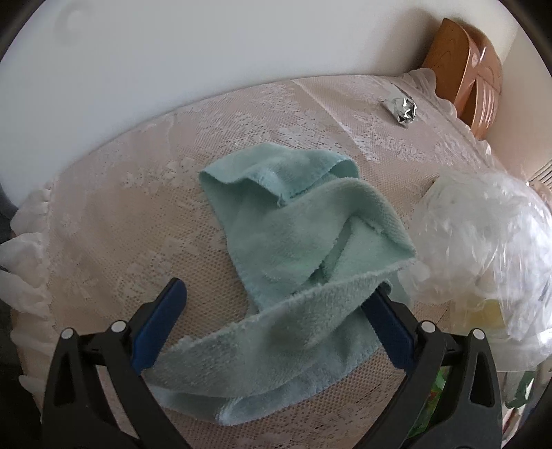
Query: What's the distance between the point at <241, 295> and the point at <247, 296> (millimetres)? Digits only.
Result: 4
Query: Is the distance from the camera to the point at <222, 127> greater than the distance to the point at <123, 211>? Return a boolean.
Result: true
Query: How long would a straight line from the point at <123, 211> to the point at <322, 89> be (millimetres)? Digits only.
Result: 241
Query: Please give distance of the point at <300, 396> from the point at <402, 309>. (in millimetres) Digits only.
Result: 72
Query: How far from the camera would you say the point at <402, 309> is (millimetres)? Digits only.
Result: 75
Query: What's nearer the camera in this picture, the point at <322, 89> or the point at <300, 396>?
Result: point at <300, 396>
